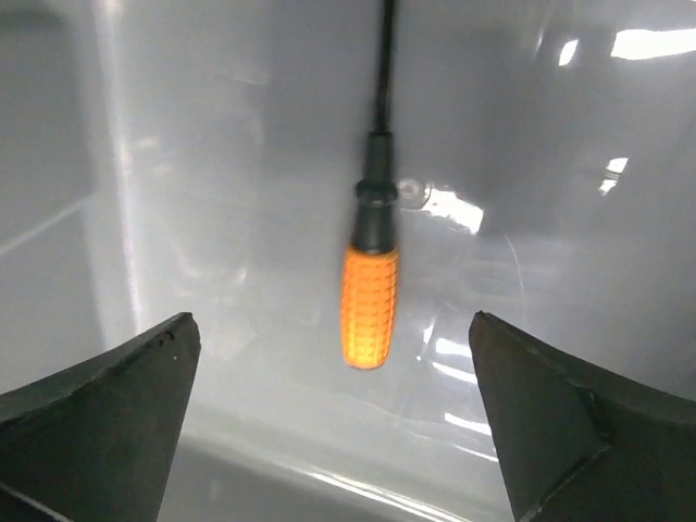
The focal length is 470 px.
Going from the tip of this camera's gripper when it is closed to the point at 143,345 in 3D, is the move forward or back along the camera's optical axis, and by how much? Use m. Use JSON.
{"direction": "back", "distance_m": 0.040}

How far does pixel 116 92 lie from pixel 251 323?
11.6cm

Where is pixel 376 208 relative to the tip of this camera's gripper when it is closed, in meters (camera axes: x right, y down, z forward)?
(0.014, -0.038, 0.017)

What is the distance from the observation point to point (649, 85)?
0.138m

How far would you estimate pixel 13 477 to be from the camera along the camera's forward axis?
0.209 ft

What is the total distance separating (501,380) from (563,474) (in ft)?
0.113

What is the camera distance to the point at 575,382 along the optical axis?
0.290 ft

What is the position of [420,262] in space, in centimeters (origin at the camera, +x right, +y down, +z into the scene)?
(2.9, 0.1, 18.7)

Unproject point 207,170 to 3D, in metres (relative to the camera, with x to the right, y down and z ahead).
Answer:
(-0.057, -0.037, 0.189)

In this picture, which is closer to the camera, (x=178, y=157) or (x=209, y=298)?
(x=178, y=157)

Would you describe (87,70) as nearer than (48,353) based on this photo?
Yes

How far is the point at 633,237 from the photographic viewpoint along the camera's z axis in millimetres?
162

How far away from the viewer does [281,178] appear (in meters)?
0.184

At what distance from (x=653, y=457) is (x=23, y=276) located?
19.3 cm

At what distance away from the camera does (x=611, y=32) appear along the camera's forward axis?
13.4 cm

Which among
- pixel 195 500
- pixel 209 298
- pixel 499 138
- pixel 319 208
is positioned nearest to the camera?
pixel 499 138

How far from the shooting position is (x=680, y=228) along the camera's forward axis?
15.6cm

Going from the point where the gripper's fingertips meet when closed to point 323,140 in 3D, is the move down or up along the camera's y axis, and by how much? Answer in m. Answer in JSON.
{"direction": "up", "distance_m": 0.063}

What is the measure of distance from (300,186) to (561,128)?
0.093 meters

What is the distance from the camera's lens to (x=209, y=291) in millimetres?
224

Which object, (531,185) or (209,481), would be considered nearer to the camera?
(531,185)

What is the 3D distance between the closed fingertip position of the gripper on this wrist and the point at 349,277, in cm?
3.3

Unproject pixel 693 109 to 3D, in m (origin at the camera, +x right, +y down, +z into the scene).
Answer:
(0.102, -0.045, 0.139)

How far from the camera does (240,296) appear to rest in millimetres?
221

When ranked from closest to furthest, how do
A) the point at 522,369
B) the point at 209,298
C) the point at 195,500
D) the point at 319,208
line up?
the point at 522,369
the point at 319,208
the point at 209,298
the point at 195,500

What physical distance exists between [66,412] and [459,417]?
189mm

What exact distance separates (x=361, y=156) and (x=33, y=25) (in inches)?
4.47
